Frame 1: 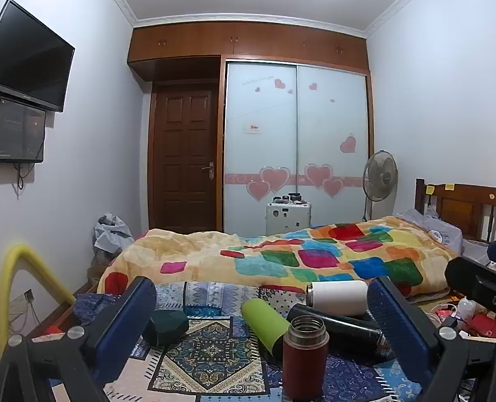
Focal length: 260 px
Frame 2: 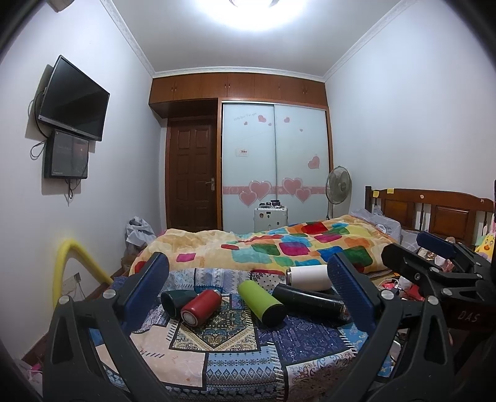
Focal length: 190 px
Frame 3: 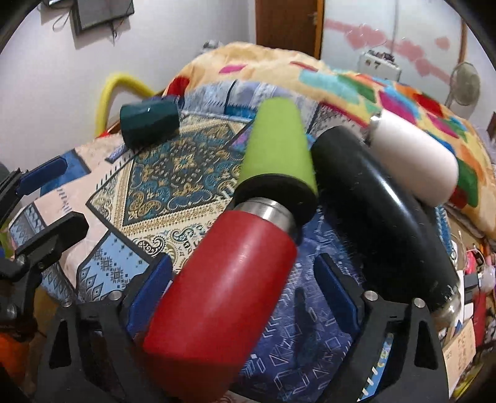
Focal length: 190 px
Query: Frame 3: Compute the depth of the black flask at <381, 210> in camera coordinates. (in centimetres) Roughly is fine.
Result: Estimated at 12 cm.
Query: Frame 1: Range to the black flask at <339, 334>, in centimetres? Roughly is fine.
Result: It's about 38 cm away.
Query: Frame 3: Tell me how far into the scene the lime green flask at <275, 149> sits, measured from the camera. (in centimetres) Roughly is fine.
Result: The lime green flask at <275, 149> sits about 14 cm away.
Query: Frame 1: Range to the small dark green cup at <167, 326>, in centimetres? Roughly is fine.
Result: Its depth is about 41 cm.
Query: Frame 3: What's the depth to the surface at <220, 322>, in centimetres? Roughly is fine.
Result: Roughly 7 cm.
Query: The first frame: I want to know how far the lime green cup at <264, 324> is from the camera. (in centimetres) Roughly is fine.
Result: Maybe 42 cm.
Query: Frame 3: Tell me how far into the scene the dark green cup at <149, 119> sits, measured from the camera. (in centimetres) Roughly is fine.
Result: Its depth is about 23 cm.
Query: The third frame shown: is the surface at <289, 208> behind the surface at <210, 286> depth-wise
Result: yes
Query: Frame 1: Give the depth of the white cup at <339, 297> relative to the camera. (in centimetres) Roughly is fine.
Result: Somewhere near 49 cm.
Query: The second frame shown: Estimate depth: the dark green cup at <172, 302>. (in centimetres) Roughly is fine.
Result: Looks like 41 cm.
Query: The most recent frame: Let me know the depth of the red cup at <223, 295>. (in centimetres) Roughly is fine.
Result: It's about 8 cm away.
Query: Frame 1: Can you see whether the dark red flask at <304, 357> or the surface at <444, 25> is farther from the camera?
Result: It's the surface at <444, 25>.
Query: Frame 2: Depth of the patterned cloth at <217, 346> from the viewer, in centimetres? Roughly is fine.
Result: Maybe 30 cm.
